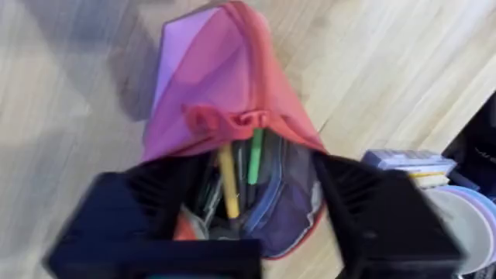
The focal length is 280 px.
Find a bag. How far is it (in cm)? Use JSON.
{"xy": [226, 96], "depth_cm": 16.9}
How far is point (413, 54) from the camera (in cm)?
32.4
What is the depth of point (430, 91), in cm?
38.0
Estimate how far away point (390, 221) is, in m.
0.139
